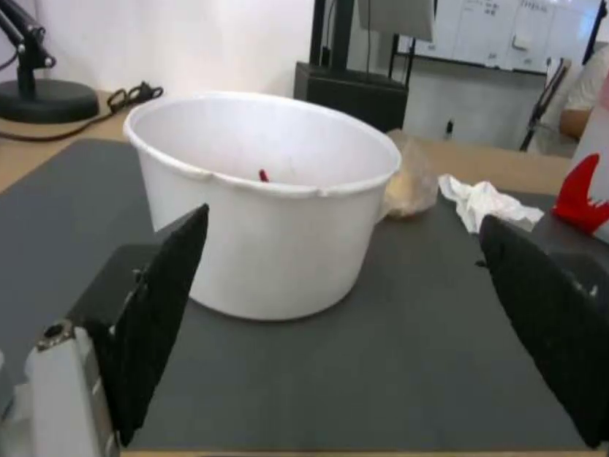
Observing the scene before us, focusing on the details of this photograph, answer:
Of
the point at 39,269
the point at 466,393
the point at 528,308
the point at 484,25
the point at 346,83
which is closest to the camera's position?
the point at 528,308

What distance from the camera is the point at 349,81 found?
0.639 metres

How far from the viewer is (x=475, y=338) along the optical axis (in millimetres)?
290

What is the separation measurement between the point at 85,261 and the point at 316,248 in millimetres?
198

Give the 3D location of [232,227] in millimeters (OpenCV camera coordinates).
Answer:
(-46, -1, 231)

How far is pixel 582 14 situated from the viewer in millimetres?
2727

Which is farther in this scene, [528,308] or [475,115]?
[475,115]

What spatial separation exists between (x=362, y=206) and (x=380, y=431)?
112 mm

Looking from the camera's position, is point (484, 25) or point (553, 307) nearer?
point (553, 307)

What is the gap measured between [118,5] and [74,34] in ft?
0.344

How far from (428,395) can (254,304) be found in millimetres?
132

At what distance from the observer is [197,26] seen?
73.6 cm

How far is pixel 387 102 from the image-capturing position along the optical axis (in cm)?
66.4

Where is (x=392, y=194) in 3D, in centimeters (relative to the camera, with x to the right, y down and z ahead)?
(10.7, -3.1, 42.2)

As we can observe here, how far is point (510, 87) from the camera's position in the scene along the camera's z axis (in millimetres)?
3071

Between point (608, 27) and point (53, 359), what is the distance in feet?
13.010

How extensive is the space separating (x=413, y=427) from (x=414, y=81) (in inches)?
122.77

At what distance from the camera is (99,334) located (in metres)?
0.077

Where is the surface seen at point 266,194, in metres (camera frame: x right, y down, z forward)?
(-0.022, -0.016, 0.214)

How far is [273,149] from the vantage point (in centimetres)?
41.9

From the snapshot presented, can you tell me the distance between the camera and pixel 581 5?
8.862 ft

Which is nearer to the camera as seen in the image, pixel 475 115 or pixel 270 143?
pixel 270 143

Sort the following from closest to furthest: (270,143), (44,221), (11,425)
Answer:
(11,425) < (44,221) < (270,143)
